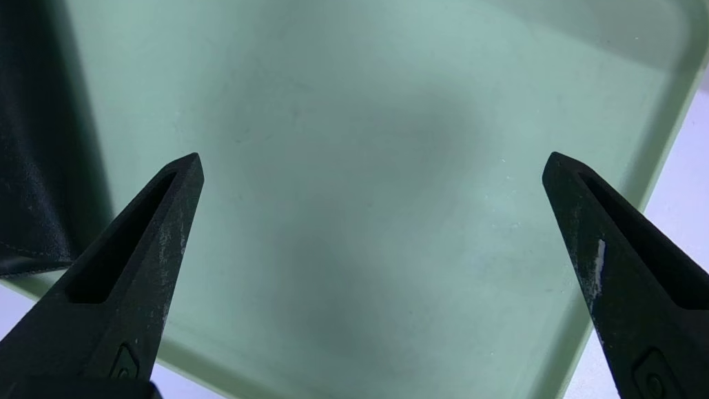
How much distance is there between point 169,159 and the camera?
0.748ft

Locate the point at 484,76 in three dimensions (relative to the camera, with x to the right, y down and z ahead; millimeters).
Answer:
(63, -61, 220)

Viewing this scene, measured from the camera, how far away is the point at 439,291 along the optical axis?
8.67 inches

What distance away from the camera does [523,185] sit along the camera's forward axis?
21.9 centimetres

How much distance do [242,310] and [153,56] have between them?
0.462 ft

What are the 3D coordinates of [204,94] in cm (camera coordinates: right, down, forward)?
(-7.8, -5.5, 22.7)

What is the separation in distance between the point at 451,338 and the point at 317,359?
66 millimetres

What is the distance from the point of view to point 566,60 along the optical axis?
21.8 cm

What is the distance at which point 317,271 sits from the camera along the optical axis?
22.4 cm

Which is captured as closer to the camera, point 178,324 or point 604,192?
point 604,192

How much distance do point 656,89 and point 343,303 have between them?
18.2 centimetres

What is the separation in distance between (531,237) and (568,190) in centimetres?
11.8

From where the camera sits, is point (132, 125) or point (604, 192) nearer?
point (604, 192)

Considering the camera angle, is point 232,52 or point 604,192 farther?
point 232,52

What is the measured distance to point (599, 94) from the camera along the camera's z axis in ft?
0.713

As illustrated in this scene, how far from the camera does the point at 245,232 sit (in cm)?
22.6

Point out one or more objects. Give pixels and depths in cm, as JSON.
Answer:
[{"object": "tray", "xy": [371, 40], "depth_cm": 22.3}]

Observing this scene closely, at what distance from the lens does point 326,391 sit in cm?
22.3
